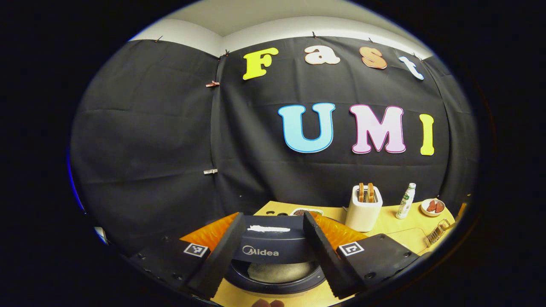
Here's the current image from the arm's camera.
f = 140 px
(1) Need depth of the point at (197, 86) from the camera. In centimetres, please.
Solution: 76.2 centimeters.
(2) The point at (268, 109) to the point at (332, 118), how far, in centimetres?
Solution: 39.1 centimeters.
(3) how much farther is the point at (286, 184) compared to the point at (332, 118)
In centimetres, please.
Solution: 13.4 centimeters.
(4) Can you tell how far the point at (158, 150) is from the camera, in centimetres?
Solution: 55.0 centimeters.
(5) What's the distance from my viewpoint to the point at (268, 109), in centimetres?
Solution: 80.3 centimeters.
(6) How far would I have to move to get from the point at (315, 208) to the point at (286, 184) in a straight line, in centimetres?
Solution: 24.4 centimeters.
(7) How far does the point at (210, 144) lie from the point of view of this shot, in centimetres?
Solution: 91.6 centimeters.
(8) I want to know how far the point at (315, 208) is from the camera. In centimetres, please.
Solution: 71.3 centimeters.
